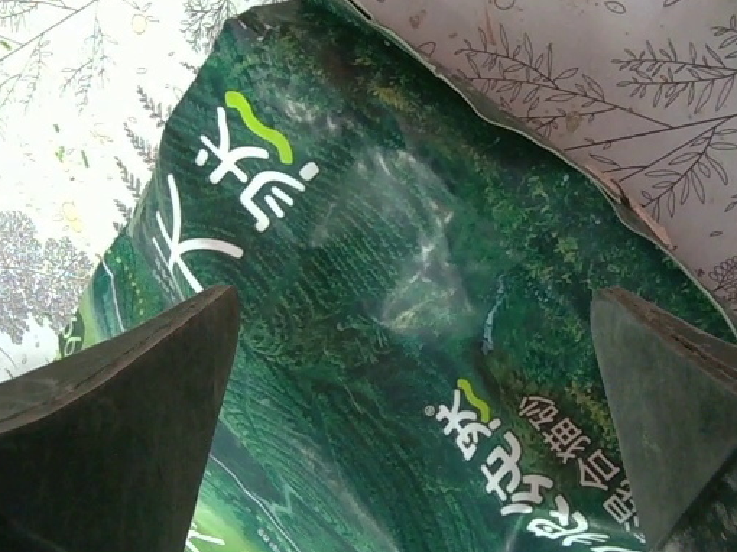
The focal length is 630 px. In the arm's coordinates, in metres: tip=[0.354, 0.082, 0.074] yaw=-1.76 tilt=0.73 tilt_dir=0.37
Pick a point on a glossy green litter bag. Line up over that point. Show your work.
Glossy green litter bag: pixel (418, 244)
Going straight down, the gripper lands at: (456, 264)
Offset right in the image ≈ -0.010 m
Offset up in the image ≈ 0.005 m
Image right, in the arm's axes = (cos(yaw), sin(yaw)) = (cos(-1.76), sin(-1.76)) = (-0.188, -0.982)
Image up, in the arm's axes = (-sin(yaw), cos(yaw)) = (0.982, -0.188)
Move = offset right × image right + offset up × image up = -0.010 × (-0.188, -0.982) + 0.005 × (0.982, -0.188) = (0.007, 0.009) m
New position = tip + move = (0.354, 0.082) + (0.007, 0.009) = (0.361, 0.091) m
Distance to move = √(0.007² + 0.009²) = 0.011 m
Lined up already (within 0.02 m)? 0.011 < 0.02, so yes
